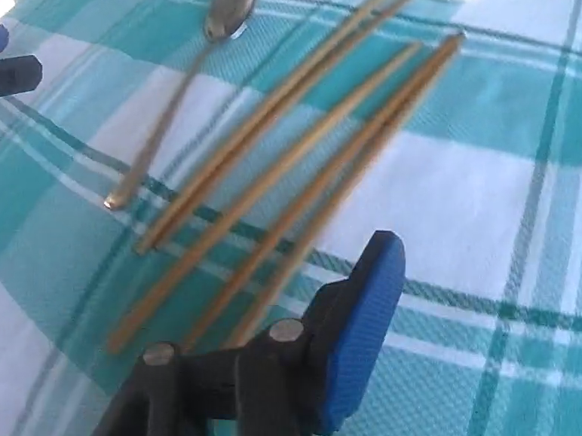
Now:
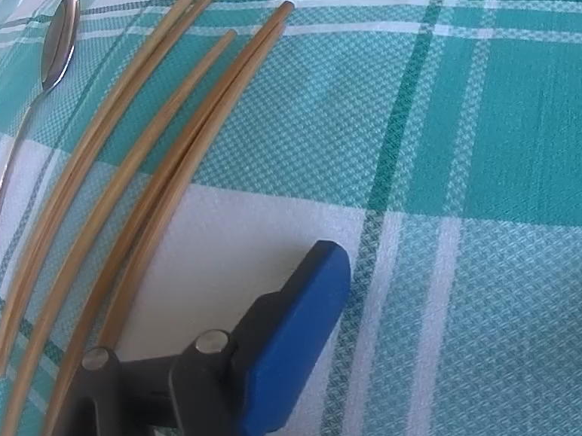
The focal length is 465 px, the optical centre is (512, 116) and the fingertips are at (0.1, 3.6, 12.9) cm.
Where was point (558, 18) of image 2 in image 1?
out of view
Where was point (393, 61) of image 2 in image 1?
[541, 84]
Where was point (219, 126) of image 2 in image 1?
[422, 100]
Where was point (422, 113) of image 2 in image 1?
[564, 117]
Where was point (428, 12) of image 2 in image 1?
[560, 60]
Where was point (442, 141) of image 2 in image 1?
[577, 134]
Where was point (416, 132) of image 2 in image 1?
[561, 126]
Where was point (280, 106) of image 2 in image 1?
[467, 97]
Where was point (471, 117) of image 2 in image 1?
out of view
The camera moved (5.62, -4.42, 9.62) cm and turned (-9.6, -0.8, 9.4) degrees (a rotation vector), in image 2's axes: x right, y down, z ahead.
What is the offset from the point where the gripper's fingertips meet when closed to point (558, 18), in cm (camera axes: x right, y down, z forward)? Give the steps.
Same point in image 1: out of view, so can't triangulate
Depth ≈ 17.2 cm
Right of the camera = (x − centre x) × depth / focal length = (558 − 512) × 17.2 / 465 = 1.7 cm
Down from the camera = (y − centre y) × depth / focal length = (18 − 116) × 17.2 / 465 = -3.6 cm
From the fingertips = (right, down, depth) − fingertips = (1.7, -3.6, 17.2) − (0.1, 3.6, 12.9) = (1.6, -7.2, 4.3) cm
Between the fingers? no
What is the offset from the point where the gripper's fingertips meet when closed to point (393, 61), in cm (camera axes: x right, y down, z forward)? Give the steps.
Same point in image 1: (541, 84)
Lens distortion: small
With the camera's turn undone = (541, 84) rotated by (9.6, 0.8, -9.4) degrees = (536, -1)
Shift in x = 536 − 393 = 143 px
Pixels from centre = 536 − 512 = 24 px
Depth = (focal length × move right − pixels from centre × move ahead) / shift = (465 × 5.62 − 24 × 9.62) / 143 = (2613.3 − 230.88) / 143 = 2382.42 / 143 = 16.7 cm
Right of the camera ≈ -4.4 cm
Down from the camera ≈ -2.0 cm
From the fingertips = (right, down, depth) − fingertips = (-4.4, -2.0, 16.7) − (0.1, 3.6, 12.9) = (-4.5, -5.6, 3.8) cm
Between the fingers? no
